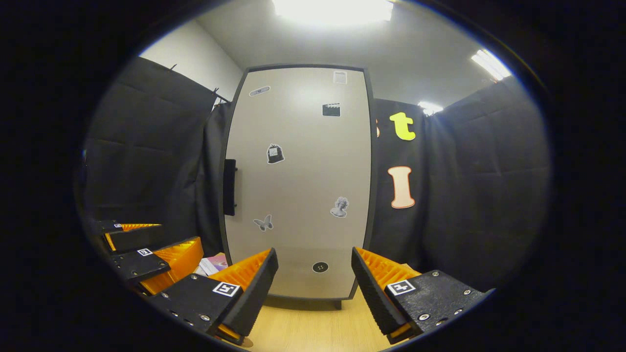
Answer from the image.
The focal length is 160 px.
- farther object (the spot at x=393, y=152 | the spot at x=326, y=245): the spot at x=393, y=152
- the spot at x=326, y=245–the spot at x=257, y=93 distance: 479 millimeters
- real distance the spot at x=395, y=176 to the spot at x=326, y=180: 818 millimeters
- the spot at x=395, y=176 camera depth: 962 millimeters
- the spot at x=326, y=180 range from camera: 341 millimeters
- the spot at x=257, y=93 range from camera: 344 millimeters
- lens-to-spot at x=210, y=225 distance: 893 millimeters
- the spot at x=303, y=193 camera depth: 342 millimeters
